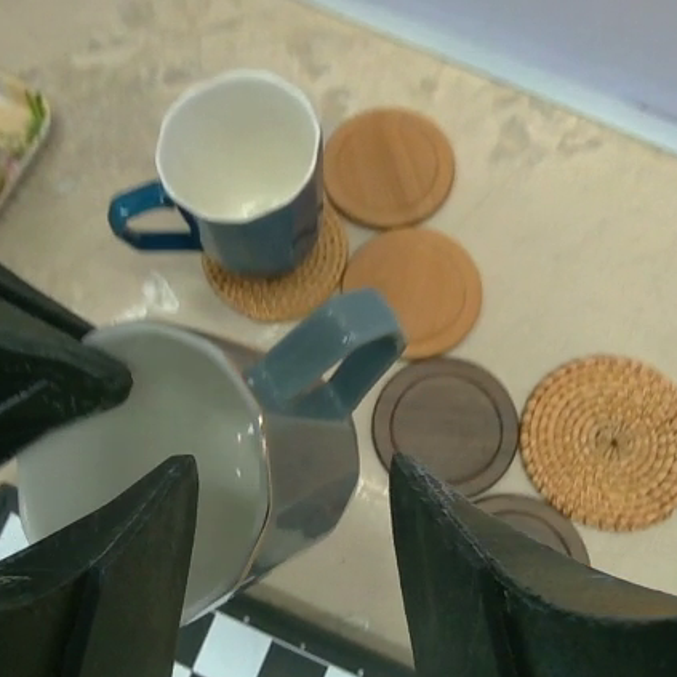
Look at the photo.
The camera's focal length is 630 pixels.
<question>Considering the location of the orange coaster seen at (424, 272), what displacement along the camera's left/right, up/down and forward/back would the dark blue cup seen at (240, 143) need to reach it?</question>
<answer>right: 114 mm / down: 59 mm / forward: 66 mm</answer>
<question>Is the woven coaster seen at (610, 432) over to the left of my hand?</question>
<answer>nope</answer>
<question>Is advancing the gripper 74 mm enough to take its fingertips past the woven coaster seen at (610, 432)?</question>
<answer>nope</answer>
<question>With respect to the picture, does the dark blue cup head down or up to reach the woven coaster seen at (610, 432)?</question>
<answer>down</answer>
